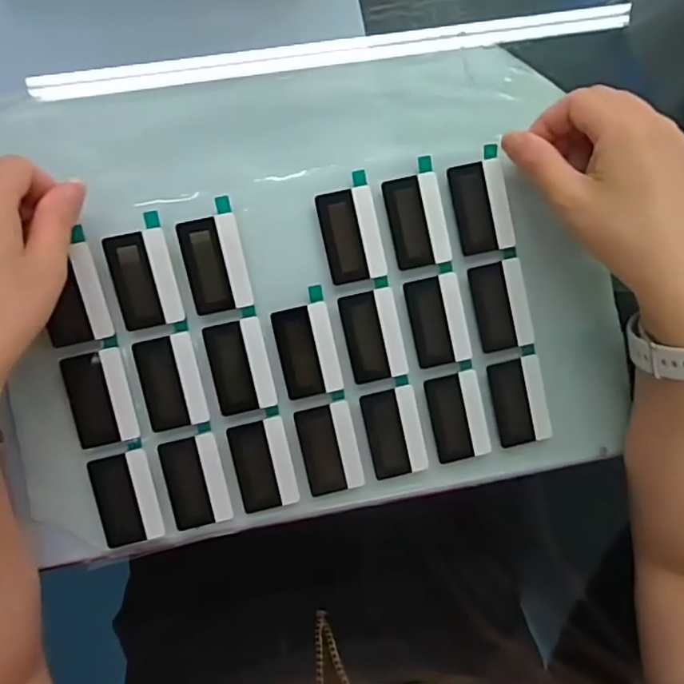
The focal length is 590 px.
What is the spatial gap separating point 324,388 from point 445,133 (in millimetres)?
170

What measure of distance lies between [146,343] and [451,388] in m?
0.185

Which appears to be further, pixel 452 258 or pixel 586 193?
pixel 452 258

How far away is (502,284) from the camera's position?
0.363 meters

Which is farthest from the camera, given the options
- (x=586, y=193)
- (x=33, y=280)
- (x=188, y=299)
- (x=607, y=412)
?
(x=607, y=412)

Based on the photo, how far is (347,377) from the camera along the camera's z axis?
357 mm

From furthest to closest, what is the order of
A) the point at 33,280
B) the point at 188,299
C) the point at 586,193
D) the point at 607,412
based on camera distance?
the point at 607,412 → the point at 188,299 → the point at 586,193 → the point at 33,280

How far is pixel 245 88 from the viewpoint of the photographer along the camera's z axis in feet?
1.148

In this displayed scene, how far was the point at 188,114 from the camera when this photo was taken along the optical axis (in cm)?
35.0

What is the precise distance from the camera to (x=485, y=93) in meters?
0.356

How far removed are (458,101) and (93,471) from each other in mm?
308

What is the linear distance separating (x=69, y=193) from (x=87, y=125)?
0.061 m

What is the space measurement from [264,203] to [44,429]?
18.6cm

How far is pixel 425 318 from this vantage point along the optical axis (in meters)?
0.359

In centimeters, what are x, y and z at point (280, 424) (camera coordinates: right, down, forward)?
(-3.7, 5.0, 35.3)

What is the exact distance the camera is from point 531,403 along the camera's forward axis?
37.3cm

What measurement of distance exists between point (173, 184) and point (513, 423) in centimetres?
25.2

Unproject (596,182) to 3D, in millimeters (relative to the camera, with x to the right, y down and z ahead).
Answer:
(132, -83, 305)

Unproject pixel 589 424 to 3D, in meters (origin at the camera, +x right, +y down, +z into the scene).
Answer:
(0.163, 0.054, 0.386)

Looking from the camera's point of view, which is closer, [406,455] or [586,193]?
[586,193]

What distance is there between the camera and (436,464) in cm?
37.0

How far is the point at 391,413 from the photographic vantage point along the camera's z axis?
36.3 cm
